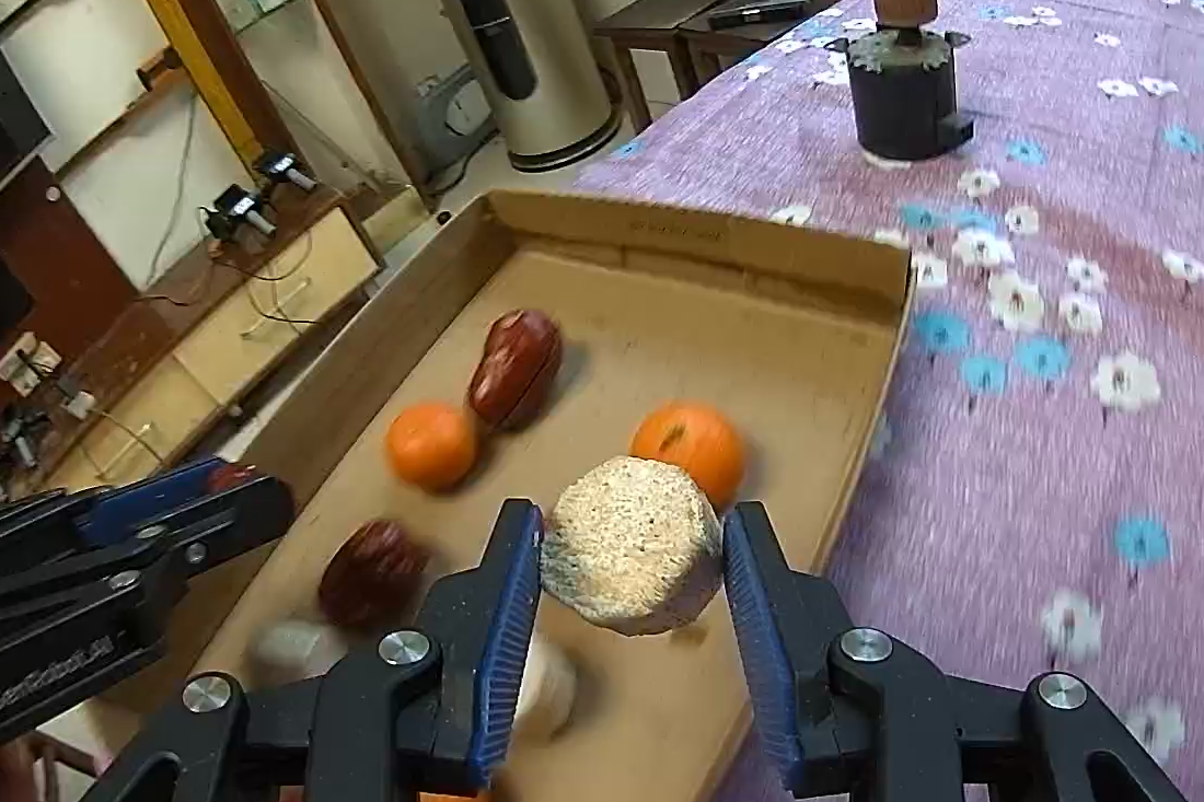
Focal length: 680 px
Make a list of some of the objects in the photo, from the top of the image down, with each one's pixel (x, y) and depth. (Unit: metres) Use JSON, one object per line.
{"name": "orange fruit", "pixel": [697, 439], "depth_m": 0.201}
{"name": "orange fruit", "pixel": [429, 445], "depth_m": 0.231}
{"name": "white round object", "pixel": [289, 650], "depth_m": 0.181}
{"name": "white round object", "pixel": [545, 700], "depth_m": 0.160}

